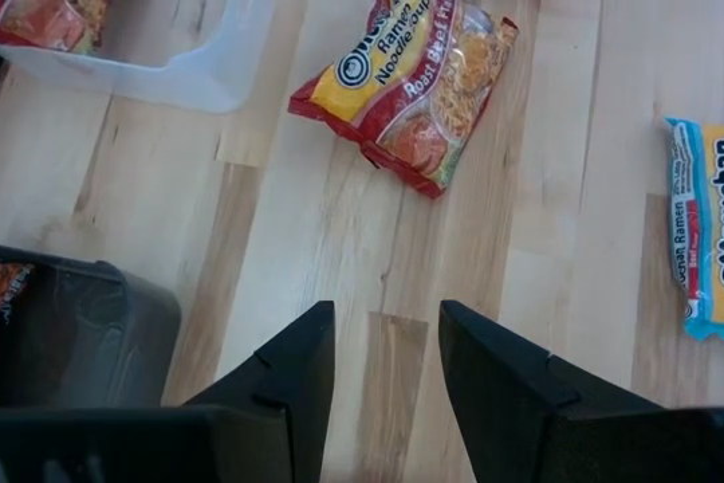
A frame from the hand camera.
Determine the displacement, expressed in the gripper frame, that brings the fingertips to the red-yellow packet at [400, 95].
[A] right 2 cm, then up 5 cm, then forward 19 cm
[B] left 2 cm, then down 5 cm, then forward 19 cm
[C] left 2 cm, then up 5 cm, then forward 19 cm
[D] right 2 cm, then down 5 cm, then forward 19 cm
A
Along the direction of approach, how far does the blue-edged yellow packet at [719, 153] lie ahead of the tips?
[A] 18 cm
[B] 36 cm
A
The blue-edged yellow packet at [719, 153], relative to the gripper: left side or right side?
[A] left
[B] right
B
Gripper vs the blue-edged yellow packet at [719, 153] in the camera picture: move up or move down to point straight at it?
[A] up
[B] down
A
